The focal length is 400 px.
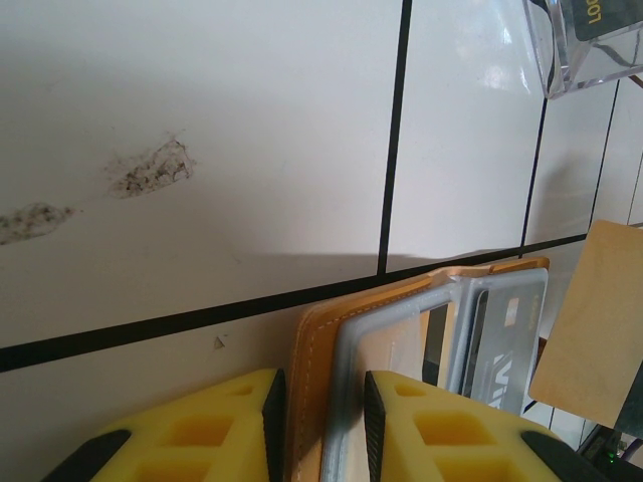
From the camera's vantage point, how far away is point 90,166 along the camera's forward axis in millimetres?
64

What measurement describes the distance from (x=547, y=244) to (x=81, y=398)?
0.21m

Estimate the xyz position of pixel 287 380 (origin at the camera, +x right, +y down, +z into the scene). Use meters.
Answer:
(-0.008, 0.034, 0.099)

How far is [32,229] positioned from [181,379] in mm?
40

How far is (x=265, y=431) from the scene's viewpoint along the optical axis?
7.0cm

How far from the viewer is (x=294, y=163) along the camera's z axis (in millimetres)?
90

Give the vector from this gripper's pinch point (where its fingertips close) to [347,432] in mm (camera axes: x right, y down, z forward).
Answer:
(5, 11, 1)

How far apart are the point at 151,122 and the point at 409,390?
0.07 metres

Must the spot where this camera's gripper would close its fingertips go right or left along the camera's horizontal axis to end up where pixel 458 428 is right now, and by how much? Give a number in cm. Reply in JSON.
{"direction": "right", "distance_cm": 2.3}

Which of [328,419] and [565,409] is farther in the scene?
[565,409]

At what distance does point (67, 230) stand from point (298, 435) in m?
0.06

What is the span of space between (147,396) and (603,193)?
0.936 feet

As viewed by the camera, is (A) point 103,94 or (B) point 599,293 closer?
(A) point 103,94

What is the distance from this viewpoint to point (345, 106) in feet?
0.32

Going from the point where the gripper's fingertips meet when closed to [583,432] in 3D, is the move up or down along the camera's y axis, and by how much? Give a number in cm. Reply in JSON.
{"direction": "down", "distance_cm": 13.4}

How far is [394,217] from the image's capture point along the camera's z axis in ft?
0.38

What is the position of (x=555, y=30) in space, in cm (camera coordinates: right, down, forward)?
(9.2, -8.3, 15.4)

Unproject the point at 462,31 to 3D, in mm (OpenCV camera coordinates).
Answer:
(44, -66, 122)

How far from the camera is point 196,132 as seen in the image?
7.4 centimetres

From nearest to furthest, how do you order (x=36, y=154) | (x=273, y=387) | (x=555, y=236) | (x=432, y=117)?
(x=36, y=154), (x=273, y=387), (x=432, y=117), (x=555, y=236)

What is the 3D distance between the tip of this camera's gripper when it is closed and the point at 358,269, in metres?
0.03

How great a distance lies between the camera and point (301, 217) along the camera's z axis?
0.09 meters

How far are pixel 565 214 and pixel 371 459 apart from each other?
0.612ft

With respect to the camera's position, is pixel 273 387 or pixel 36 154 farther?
pixel 273 387

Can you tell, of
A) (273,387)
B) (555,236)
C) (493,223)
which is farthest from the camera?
(555,236)

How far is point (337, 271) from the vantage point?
0.346 feet

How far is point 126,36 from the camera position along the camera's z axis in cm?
6.3
